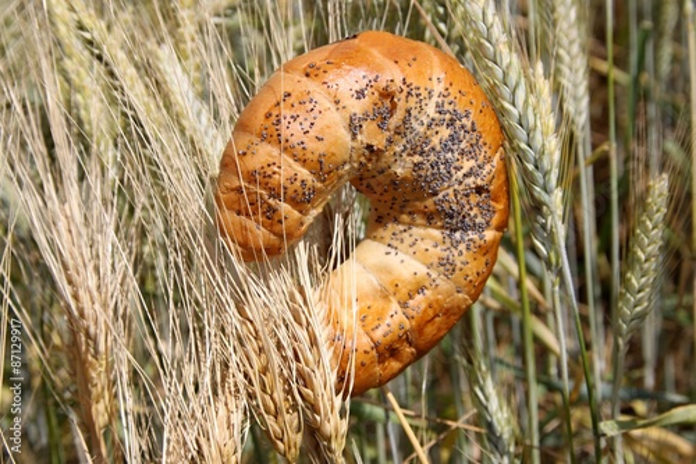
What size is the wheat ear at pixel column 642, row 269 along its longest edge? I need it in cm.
9 cm
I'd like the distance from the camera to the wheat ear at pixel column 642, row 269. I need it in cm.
53 cm
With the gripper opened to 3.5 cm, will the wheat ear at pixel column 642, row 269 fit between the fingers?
Yes
